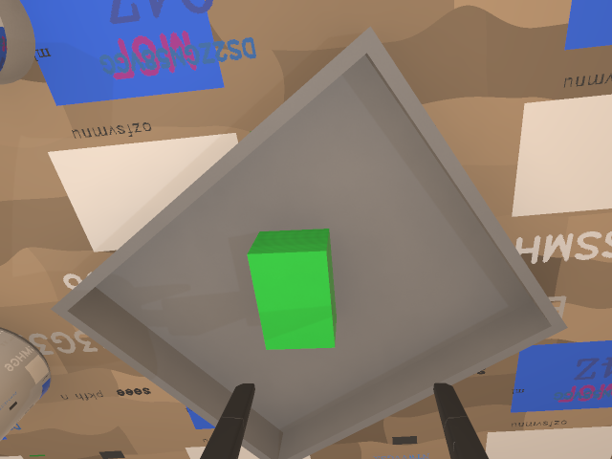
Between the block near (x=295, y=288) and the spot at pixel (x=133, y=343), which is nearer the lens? block near (x=295, y=288)
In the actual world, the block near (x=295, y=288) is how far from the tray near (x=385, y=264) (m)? 0.056
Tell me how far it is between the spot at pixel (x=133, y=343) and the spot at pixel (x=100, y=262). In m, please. 0.054
